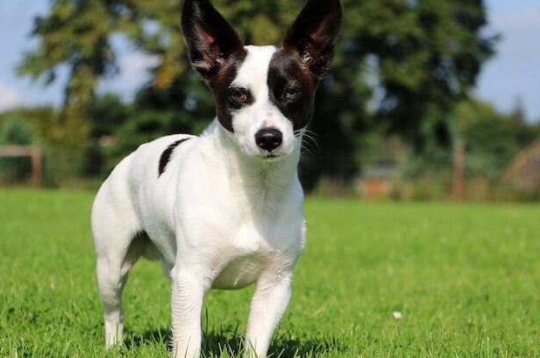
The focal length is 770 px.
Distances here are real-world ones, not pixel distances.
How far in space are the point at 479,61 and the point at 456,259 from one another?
33.1 m

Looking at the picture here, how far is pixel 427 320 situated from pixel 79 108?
3031cm

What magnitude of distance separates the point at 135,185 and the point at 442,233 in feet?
30.9

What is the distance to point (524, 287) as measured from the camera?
25.6 feet

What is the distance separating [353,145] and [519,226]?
24813 millimetres

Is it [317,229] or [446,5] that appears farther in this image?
[446,5]

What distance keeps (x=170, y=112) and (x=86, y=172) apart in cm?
486

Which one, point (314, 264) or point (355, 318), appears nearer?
point (355, 318)

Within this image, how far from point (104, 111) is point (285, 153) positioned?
41751mm

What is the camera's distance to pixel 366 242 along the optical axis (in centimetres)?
1158

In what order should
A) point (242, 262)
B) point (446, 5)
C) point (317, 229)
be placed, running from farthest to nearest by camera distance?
1. point (446, 5)
2. point (317, 229)
3. point (242, 262)

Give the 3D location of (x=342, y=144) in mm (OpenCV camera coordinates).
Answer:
(3660, -1765, 39164)

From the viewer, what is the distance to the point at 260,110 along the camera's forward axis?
3850mm

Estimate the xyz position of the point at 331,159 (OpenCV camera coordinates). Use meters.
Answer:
(2.75, -0.85, 34.32)

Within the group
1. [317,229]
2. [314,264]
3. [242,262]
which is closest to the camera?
[242,262]

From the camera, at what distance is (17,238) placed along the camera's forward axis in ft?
34.1

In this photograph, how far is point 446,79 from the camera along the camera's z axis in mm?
40716

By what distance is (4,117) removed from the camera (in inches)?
1708

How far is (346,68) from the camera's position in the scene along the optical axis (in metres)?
35.9

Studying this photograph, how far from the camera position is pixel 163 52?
1277 inches

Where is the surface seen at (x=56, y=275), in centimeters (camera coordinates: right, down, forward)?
(-200, 91, 718)

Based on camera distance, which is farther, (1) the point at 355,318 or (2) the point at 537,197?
(2) the point at 537,197

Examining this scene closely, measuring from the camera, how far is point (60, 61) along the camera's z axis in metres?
34.0
